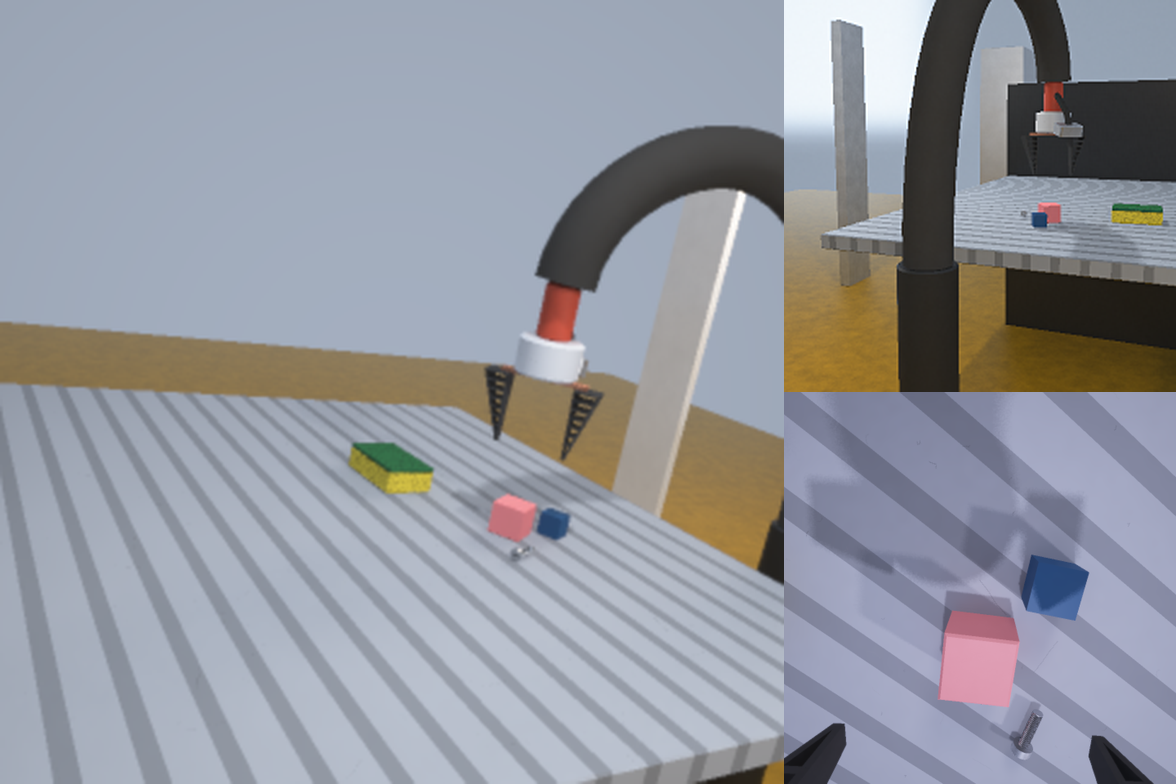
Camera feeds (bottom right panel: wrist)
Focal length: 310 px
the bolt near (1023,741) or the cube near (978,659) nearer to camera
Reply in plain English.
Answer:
That would be the cube.
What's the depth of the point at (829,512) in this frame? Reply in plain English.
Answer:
7.5 inches from the camera.
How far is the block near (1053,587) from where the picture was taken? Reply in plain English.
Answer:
Depth: 6.7 inches.
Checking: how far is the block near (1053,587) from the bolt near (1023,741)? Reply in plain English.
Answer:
My estimate is 4.6 inches.
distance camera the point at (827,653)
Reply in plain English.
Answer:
Somewhere near 8.5 inches.
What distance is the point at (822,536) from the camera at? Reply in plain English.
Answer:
7.7 inches or so.
